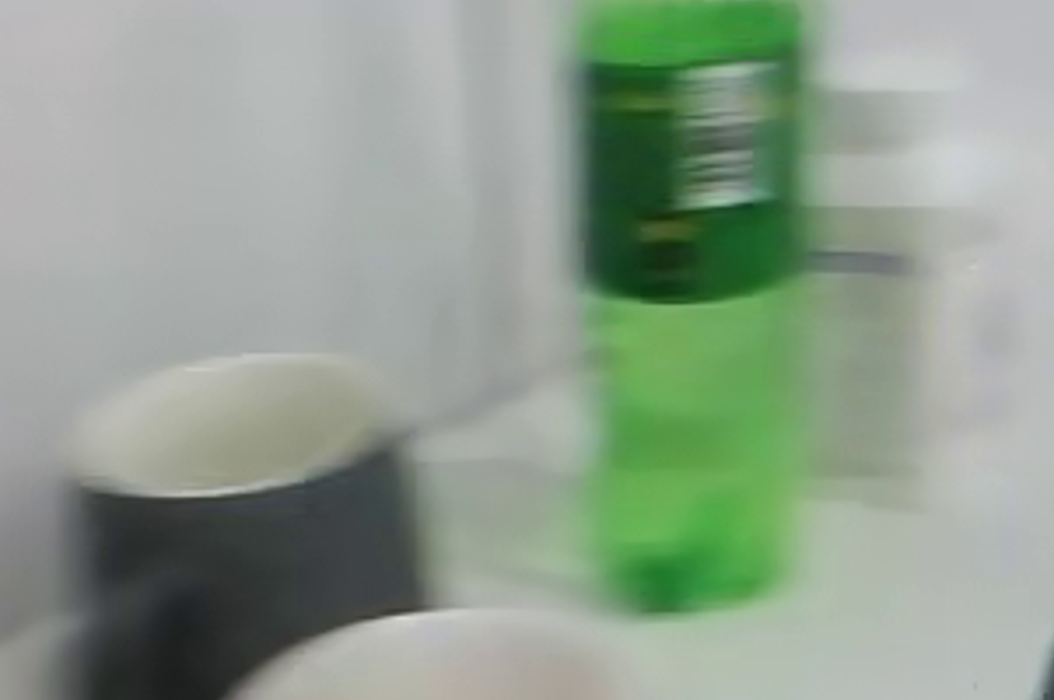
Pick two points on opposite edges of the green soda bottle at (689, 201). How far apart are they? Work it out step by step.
True size ≈ 5.5 cm
Edge pixels: (586, 201), (800, 201)
Apparent size = 800 - 586 = 214 px
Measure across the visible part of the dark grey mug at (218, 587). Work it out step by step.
True size ≈ 8.7 cm
Edge pixels: (80, 601), (421, 567)
Apparent size = √((421 - 80)² + (601 - 567)²) = 343 px
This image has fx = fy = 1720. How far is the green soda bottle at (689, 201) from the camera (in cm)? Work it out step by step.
Depth = focal length · true size / apparent size = 1720 · 5.5 / 214 = 44.2 cm
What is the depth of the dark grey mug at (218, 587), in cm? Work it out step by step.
Depth = focal length · true size / apparent size = 1720 · 8.7 / 343 = 43.6 cm
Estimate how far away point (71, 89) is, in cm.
48.3
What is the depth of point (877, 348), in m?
0.529
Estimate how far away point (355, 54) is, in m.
0.551
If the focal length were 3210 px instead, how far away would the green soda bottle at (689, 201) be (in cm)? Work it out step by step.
Depth = focal length · true size / apparent size = 3210 · 5.5 / 214 = 82.5 cm
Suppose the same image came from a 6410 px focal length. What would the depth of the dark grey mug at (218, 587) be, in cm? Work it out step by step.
Depth = focal length · true size / apparent size = 6410 · 8.7 / 343 = 162.6 cm
